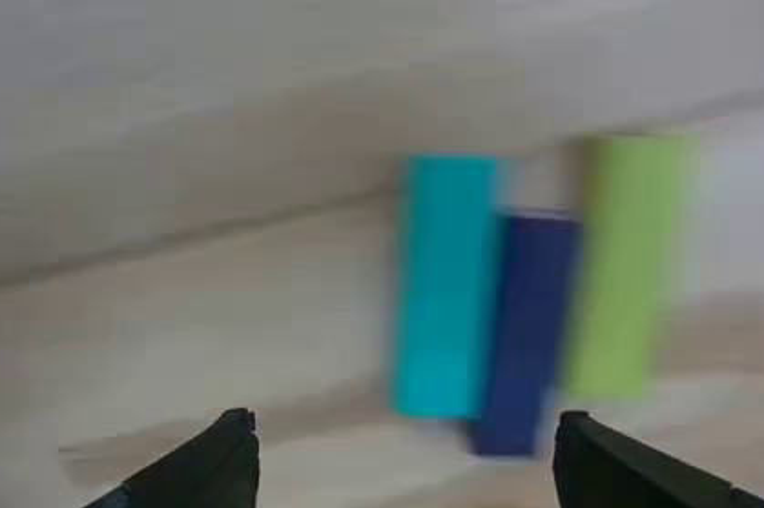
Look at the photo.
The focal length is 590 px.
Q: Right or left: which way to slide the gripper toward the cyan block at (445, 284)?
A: Right
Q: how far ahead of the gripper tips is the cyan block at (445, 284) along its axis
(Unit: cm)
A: 6.2cm
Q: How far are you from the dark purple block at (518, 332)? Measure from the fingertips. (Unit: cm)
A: 7.3cm
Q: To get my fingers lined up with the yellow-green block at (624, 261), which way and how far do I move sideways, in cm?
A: 6.5cm right
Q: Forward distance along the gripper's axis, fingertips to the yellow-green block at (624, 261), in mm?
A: 65mm
